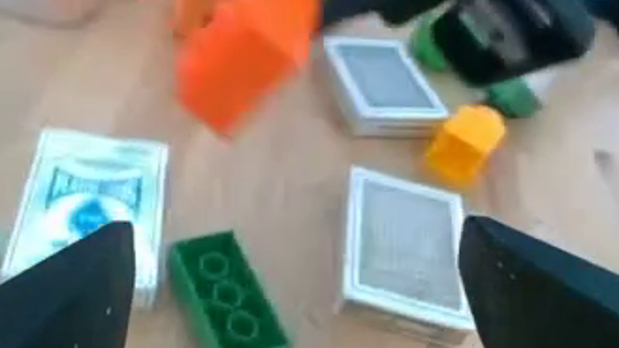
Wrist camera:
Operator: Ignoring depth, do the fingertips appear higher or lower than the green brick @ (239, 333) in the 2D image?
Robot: higher
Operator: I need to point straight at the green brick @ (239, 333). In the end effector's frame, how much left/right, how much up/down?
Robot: left: 10 mm / down: 115 mm
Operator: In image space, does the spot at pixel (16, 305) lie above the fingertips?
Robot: no
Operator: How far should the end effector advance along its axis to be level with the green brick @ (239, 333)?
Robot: 120 mm
